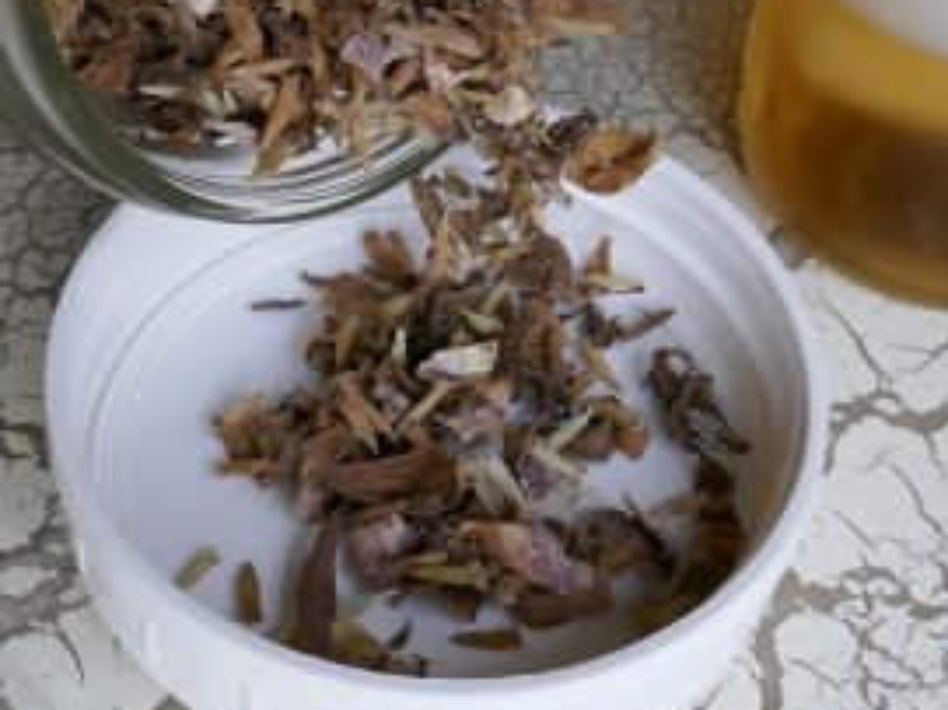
Prompt: what is distance of the white plastic lid located at x=180, y=505 to the camera
A) 17.8 inches B) 149.9 inches C) 73.7 inches D) 36.2 inches
Response: A)

Prompt: Does the spot at pixel x=1, y=424 lie beyond 34 inches of the camera?
A) No B) Yes
Response: A)

Prompt: What's the distance to the spot at pixel x=330, y=50 from the camera position?
A) 83.8 inches B) 17.4 inches C) 38.2 inches D) 7.9 inches
Response: B)

Prompt: From the camera's point of view, is the spot at pixel x=610, y=239 more than 30 inches away?
A) Yes B) No
Response: B)

